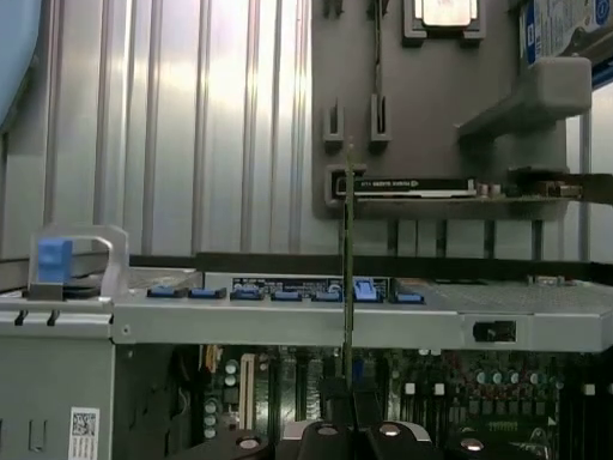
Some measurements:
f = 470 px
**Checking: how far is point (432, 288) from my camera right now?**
30.9 centimeters.

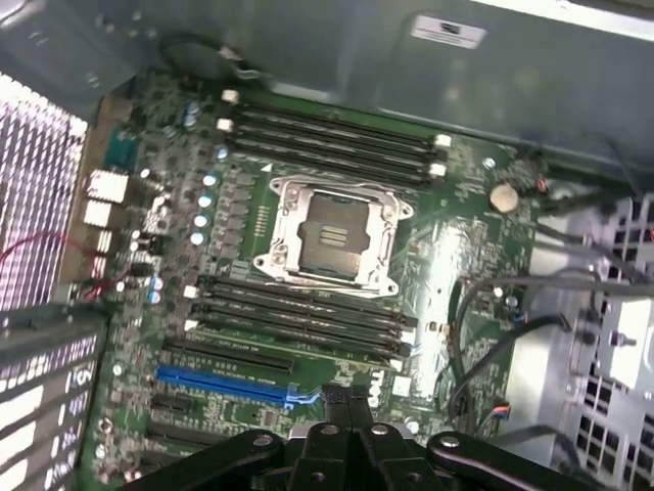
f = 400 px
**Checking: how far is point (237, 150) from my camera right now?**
28.7 centimeters.

